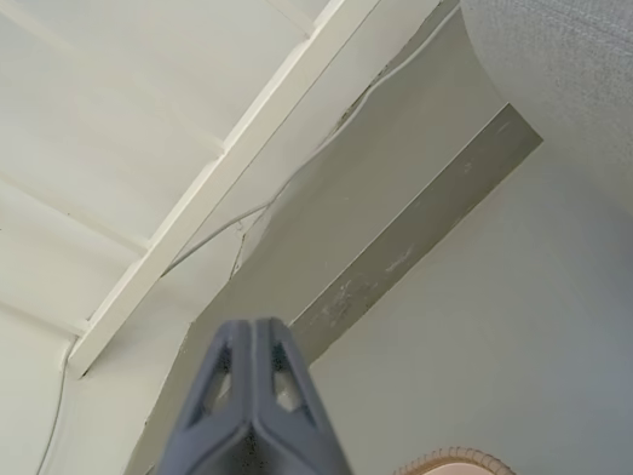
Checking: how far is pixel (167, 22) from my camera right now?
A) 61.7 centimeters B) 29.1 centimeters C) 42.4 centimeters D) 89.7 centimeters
D
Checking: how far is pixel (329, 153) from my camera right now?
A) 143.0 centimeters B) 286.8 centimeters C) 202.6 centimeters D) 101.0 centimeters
D
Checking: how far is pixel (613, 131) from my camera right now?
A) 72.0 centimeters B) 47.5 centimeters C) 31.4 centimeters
C
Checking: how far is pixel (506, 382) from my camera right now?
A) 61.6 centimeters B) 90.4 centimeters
A
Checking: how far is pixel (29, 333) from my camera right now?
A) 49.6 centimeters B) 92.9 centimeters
B
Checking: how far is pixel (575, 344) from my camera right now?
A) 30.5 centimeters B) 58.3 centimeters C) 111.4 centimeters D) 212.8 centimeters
B
